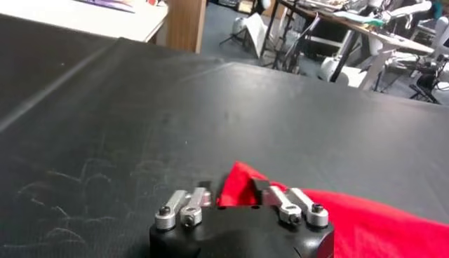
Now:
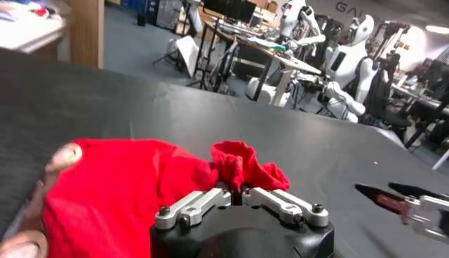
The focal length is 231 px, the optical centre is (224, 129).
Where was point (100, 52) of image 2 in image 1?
[199, 38]
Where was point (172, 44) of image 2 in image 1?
[238, 23]
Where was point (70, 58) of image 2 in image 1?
[166, 43]
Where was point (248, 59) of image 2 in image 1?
[320, 37]
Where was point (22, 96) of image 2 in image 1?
[182, 97]
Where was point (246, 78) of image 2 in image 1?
[316, 58]
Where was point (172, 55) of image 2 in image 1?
[239, 35]
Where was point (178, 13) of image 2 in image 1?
out of view
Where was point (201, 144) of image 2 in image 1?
[377, 158]
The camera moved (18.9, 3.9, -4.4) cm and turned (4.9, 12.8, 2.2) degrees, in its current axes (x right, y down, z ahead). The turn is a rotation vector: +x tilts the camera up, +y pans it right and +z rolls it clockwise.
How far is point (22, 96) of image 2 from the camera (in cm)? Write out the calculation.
Same point in image 1: (182, 97)
Lens distortion: small
Without the rotation = (182, 97) rotated by (-4.9, -12.8, -2.2) degrees = (125, 118)
Parallax in x = 125 - 22 = 103 px
Pixels from centre = 125 - 224 = -99 px
Depth = (focal length · move right - pixels from centre · move ahead) / parallax = (231 · 18.9 - (-99) · (-4.4)) / 103 = (4365.9 - 435.6) / 103 = 3930.3 / 103 = 38.2 cm
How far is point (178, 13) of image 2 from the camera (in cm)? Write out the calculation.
Same point in image 1: out of view, so can't triangulate
Depth by eye ≈ 535.3 cm
